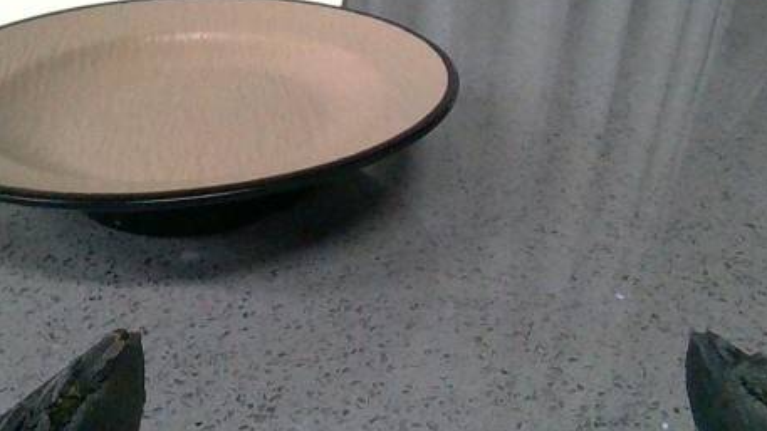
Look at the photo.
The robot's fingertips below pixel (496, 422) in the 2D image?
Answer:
No.
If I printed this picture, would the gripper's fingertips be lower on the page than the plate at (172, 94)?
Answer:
Yes.
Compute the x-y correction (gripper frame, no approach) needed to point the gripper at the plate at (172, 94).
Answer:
In the gripper's own frame, pointing the fingers straight at the plate at (172, 94) calls for a shift of 9.2 cm left and 4.7 cm down.
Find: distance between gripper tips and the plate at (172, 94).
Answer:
Straight-line range from the fingertips to the plate: 24.9 cm.
